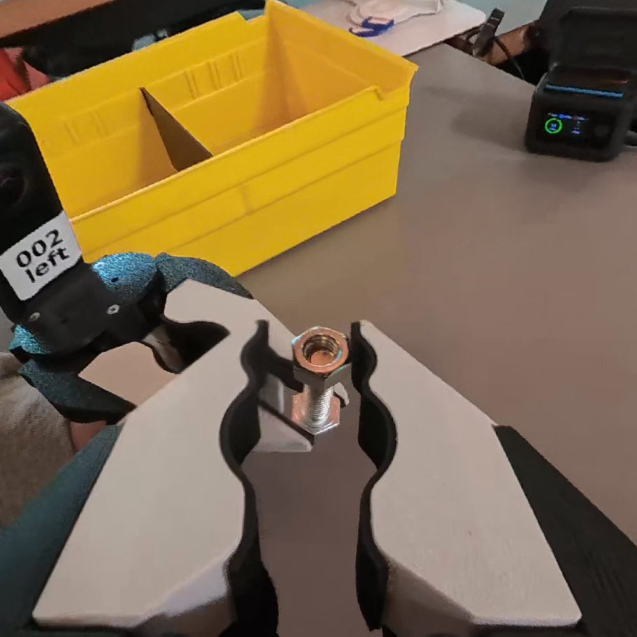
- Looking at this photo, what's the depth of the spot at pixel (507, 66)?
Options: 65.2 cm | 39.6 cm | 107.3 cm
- 65.2 cm
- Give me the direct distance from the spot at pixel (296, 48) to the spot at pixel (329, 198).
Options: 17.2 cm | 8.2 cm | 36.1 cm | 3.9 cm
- 17.2 cm
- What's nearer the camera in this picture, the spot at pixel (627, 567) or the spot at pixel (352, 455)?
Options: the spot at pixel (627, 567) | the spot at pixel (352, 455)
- the spot at pixel (627, 567)
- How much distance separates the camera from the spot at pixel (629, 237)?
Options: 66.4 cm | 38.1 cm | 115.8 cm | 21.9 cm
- 38.1 cm
